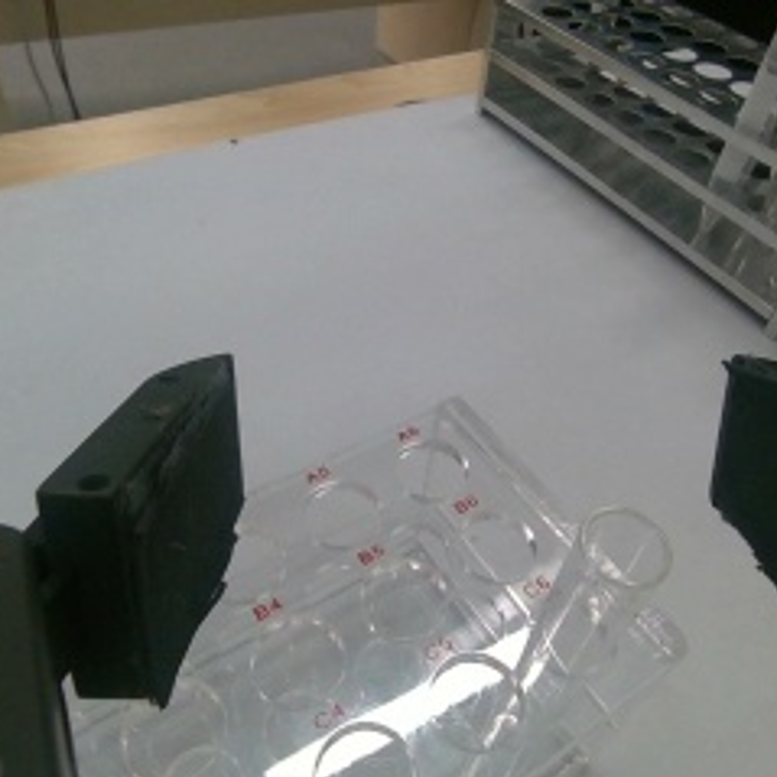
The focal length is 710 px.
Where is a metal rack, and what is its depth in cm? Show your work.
Location: (619, 76)
Opposite edges: (647, 229), (760, 54)
Apparent span = √((760 − 647)² + (229 − 54)²) = 208 px
Physical span ≈ 10.7 cm
Depth = focal length × physical span ÷ apparent span = 710 × 10.7 ÷ 208 = 36.5 cm
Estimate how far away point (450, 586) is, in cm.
14.7
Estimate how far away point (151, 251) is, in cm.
33.0
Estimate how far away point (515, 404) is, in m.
0.280
